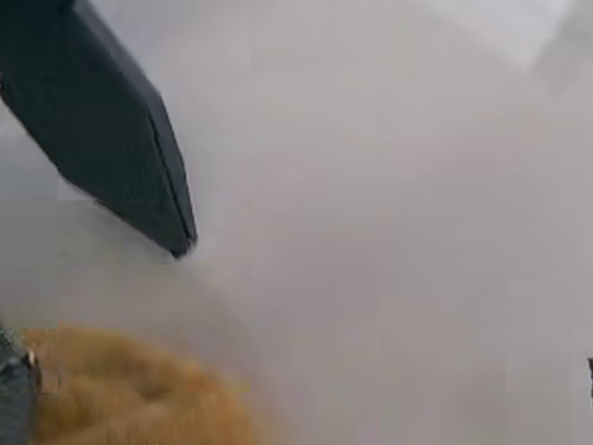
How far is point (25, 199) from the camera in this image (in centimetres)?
16.2

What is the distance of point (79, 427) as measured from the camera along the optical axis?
109 millimetres

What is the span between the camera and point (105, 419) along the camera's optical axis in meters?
0.110

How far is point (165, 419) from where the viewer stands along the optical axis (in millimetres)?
111

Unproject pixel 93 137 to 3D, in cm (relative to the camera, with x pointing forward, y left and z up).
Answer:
(15.8, 4.1, 1.7)

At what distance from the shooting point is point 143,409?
11.2cm

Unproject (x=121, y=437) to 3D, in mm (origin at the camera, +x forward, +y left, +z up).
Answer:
(106, 24, -30)

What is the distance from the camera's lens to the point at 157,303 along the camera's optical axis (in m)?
0.152

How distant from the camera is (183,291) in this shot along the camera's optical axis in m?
0.155

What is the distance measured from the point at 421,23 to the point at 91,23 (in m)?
0.110

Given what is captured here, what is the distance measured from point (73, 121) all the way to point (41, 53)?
14mm

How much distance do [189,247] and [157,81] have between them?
0.050 meters

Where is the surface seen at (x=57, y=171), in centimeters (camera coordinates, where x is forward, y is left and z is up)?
(16.8, 5.2, 1.1)

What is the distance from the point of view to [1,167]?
0.166 m

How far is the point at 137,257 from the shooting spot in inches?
6.24

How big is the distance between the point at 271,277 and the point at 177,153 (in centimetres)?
3.2
